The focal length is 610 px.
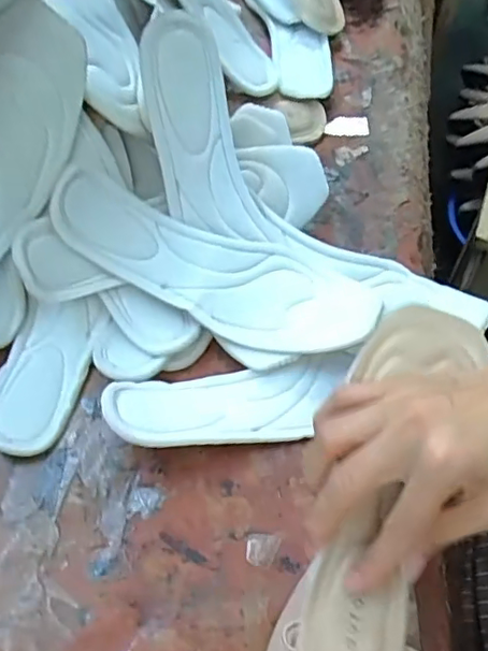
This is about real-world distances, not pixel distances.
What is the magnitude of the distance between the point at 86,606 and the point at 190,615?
0.063m

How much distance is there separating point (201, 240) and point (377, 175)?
0.185 meters

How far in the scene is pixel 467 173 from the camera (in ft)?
3.932

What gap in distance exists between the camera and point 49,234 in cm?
42.5

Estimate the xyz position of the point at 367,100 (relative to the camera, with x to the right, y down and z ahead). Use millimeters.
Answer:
(113, -193, 595)

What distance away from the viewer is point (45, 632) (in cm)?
33.8

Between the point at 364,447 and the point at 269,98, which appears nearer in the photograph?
the point at 364,447

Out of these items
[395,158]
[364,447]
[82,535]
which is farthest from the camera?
[395,158]

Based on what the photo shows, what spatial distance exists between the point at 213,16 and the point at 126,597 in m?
0.460

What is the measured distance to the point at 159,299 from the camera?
438 millimetres

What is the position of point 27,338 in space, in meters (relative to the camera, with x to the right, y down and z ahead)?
(-0.148, 0.014, 0.436)

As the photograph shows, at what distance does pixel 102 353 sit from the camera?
0.435 meters

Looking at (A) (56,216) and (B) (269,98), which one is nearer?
(A) (56,216)

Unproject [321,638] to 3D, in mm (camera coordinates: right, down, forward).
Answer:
(39, 156, 276)

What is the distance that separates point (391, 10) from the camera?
65.7 cm

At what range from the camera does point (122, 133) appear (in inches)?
18.19

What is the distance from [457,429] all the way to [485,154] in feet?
3.442

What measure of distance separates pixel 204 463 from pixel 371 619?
15.7 cm

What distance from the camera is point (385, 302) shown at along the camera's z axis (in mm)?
436

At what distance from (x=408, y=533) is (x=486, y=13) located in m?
1.807

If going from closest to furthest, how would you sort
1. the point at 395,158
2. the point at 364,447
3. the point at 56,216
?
the point at 364,447, the point at 56,216, the point at 395,158

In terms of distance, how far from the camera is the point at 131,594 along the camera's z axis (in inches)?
13.74
